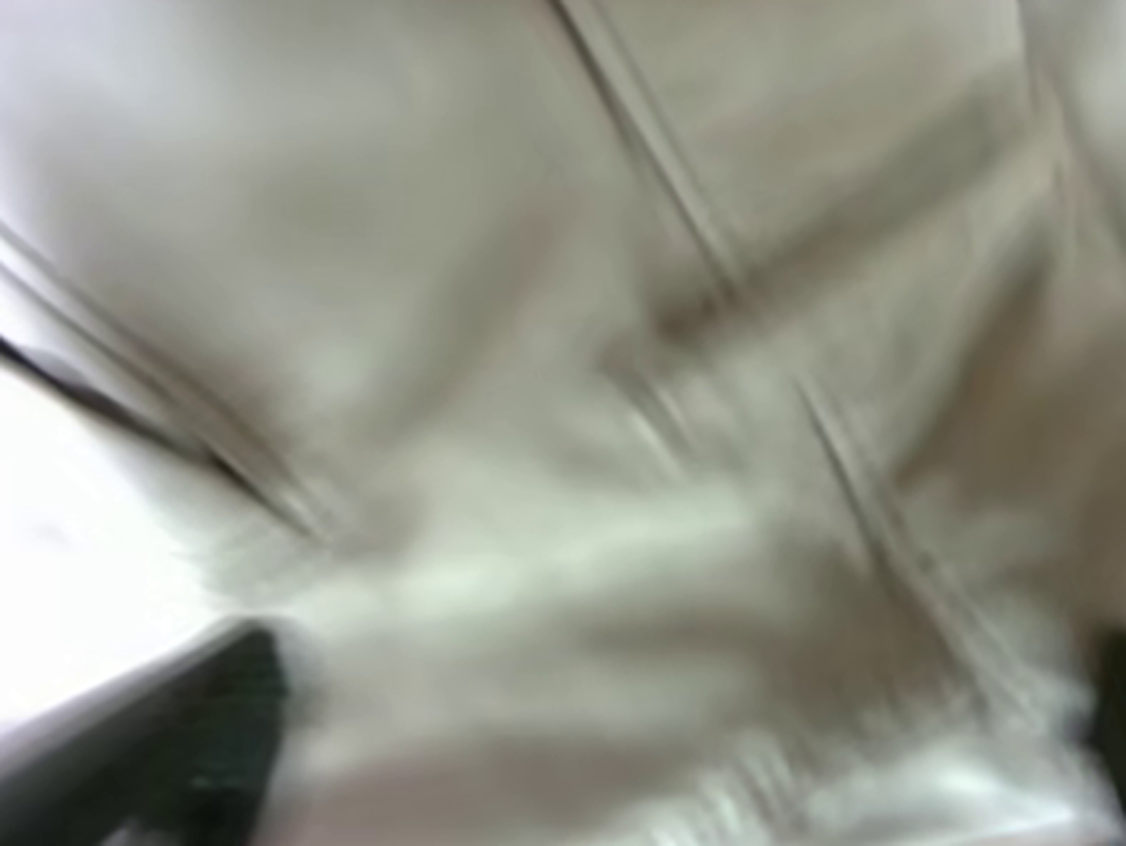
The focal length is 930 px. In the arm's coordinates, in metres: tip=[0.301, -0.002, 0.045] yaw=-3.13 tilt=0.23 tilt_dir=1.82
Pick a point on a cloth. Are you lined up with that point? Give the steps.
Cloth: pixel (738, 218)
Going straight down, the gripper lands at: (670, 349)
Offset right in the picture ≈ 0.010 m
Offset up in the picture ≈ 0.022 m
Picture right, in the arm's axes = (cos(yaw), sin(yaw)) = (cos(-3.13), sin(-3.13)) = (-1.000, -0.012)
Picture up, in the arm's axes = (-sin(yaw), cos(yaw)) = (0.012, -1.000)
Move = offset right × picture right + offset up × picture up = 0.010 × (-1.000, -0.012) + 0.022 × (0.012, -1.000) = (-0.010, -0.022) m
Goal = tip + move = (0.301, -0.002) + (-0.010, -0.022) = (0.291, -0.024) m
Length of the move = √((-0.010)² + (-0.022)²) = 0.024 m
Lined up (within 0.02 m)? 0.024 ≥ 0.02, so no
